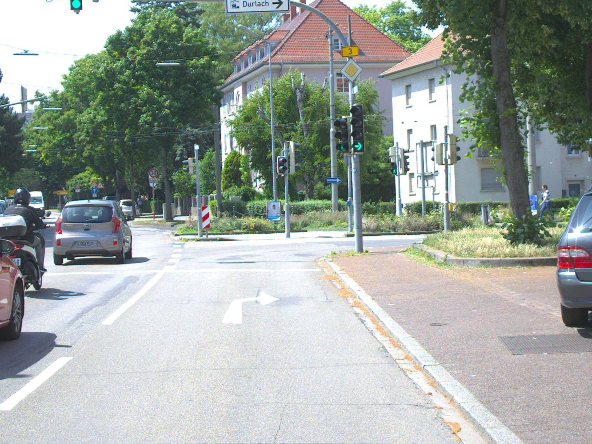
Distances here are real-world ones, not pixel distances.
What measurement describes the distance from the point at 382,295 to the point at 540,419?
990 cm

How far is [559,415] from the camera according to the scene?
28.0ft

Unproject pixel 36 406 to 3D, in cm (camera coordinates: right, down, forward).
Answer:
(-193, 136, 940)

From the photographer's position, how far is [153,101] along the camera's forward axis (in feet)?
252

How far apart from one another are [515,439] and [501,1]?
16.9m

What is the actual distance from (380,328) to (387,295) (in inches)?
135

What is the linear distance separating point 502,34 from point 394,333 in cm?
1124

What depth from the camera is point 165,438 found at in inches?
320

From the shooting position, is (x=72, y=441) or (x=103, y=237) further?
(x=103, y=237)

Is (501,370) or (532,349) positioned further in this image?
(532,349)

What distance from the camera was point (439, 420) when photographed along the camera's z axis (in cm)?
877

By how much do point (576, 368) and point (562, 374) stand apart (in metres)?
0.30

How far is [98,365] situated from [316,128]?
6333 centimetres

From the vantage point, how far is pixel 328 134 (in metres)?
74.2

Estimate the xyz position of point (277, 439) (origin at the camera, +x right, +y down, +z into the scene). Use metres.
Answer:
(-0.12, 1.39, 8.12)

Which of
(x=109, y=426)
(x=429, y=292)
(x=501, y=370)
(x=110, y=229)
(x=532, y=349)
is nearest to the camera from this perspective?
(x=109, y=426)

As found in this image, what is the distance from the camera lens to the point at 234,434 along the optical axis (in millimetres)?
8236

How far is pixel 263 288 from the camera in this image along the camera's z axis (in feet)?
68.8

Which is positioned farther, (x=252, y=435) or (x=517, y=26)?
(x=517, y=26)

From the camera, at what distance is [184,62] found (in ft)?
254

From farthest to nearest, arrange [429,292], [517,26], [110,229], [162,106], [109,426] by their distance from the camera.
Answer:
[162,106]
[110,229]
[517,26]
[429,292]
[109,426]

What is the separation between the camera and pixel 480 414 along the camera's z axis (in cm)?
876

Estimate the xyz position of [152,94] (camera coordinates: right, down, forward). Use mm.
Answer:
(-8603, -7617, 75899)
